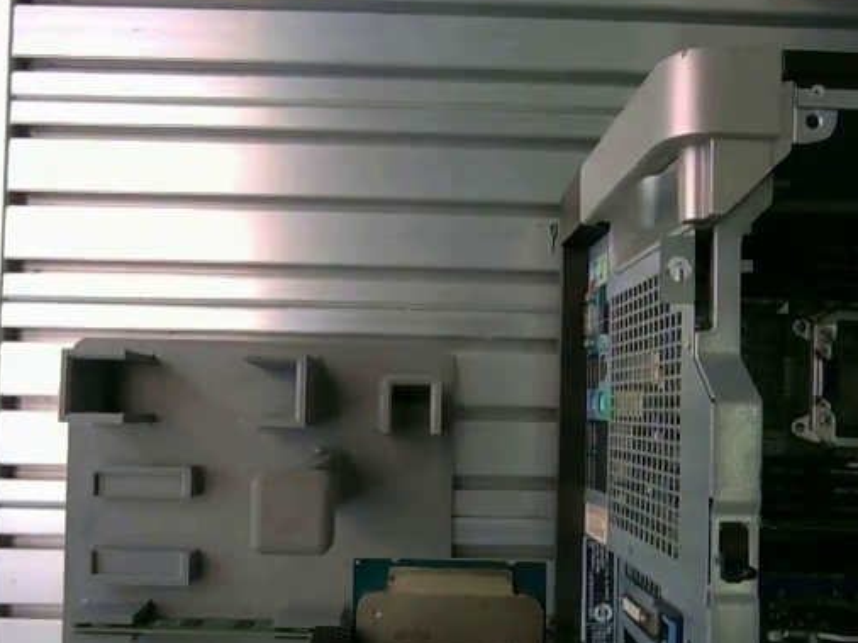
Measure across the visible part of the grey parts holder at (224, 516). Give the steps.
Real span ≈ 21.8 cm
Edges: (66, 524), (451, 524)
Span in pixels = 451 - 66 = 385 px
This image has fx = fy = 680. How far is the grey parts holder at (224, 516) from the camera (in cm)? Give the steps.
Distance = focal length * real span / span in pixels = 680 * 21.8 / 385 = 38.5 cm
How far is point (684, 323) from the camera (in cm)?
24.5
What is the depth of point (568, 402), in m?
0.374
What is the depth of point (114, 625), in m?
0.356
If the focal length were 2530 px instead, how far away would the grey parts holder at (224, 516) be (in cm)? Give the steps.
Distance = focal length * real span / span in pixels = 2530 * 21.8 / 385 = 143.3 cm
